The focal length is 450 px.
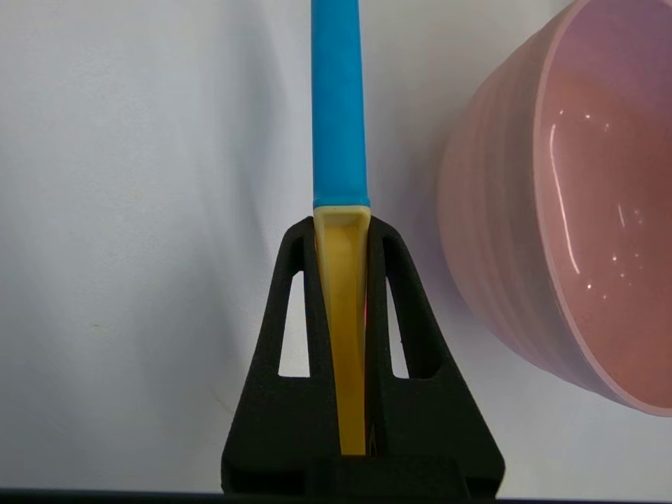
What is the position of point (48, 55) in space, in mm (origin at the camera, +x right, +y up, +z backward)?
(-120, 82, -178)

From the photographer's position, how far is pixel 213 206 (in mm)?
212

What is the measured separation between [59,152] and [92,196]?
0.072ft

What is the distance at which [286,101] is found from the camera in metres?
0.24

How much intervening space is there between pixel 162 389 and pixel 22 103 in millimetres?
133

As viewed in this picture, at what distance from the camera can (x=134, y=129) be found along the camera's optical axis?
195 millimetres

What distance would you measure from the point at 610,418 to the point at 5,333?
41.5 cm

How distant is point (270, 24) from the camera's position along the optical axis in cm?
23.6

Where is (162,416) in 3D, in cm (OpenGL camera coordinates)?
(-7.7, -7.3, -19.2)

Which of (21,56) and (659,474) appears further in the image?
(659,474)

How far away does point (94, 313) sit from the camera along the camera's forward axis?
180 millimetres

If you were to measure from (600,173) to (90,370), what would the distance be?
292mm

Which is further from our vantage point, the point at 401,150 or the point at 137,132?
the point at 401,150

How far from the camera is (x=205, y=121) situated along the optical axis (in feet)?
0.70

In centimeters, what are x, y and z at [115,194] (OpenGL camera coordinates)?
(-9.6, 2.5, -18.8)

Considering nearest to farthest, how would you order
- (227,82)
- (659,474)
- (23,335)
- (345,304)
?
(345,304)
(23,335)
(227,82)
(659,474)

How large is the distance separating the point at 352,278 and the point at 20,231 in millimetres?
137

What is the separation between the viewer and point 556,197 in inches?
11.19

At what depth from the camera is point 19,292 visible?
16.6cm

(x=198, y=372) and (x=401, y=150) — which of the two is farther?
(x=401, y=150)

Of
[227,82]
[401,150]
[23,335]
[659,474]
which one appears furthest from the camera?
[659,474]

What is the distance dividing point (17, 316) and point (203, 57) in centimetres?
14.3

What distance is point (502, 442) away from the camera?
0.31 meters
